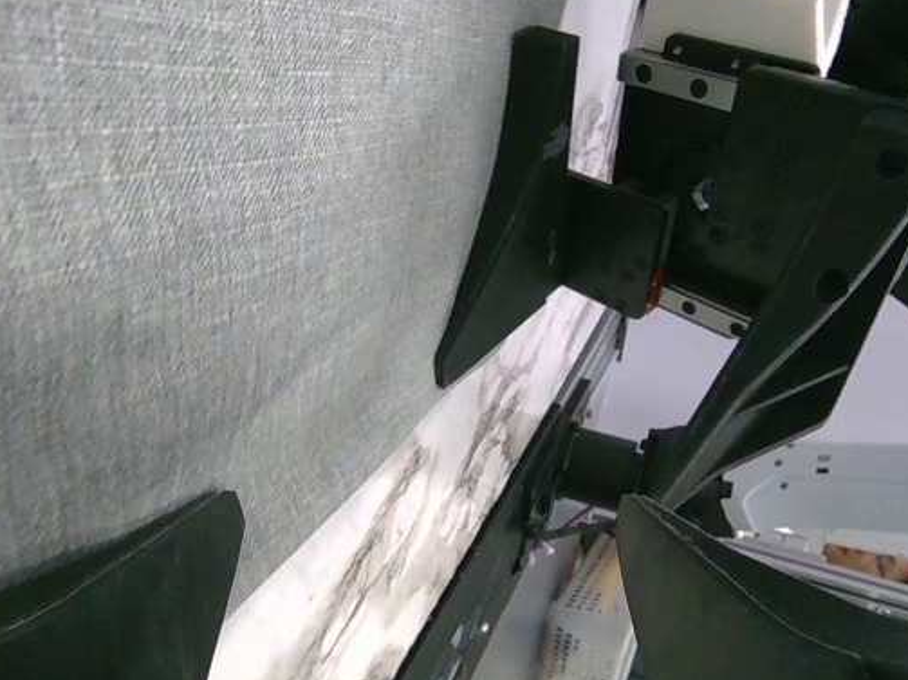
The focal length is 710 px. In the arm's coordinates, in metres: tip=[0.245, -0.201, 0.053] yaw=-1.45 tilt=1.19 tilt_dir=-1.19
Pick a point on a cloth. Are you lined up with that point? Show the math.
Cloth: pixel (172, 210)
Where the gripper would land if it went straight down: (252, 464)
Offset right in the picture: about -0.010 m
Offset up in the picture: about 0.063 m
Picture right, in the arm's axes = (cos(yaw), sin(yaw)) = (cos(-1.45), sin(-1.45)) = (0.121, -0.993)
Picture up, in the arm's axes = (-sin(yaw), cos(yaw)) = (0.993, 0.121)
Move = offset right * picture right + offset up * picture up = -0.010 * (0.121, -0.993) + 0.063 * (0.993, 0.121) = (0.061, 0.018) m
Goal = tip + move = (0.245, -0.201) + (0.061, 0.018) = (0.306, -0.183) m
Distance to move = sqrt(0.061^2 + 0.018^2) = 0.064 m
Lined up (within 0.02 m)? 0.064 >= 0.02, so no
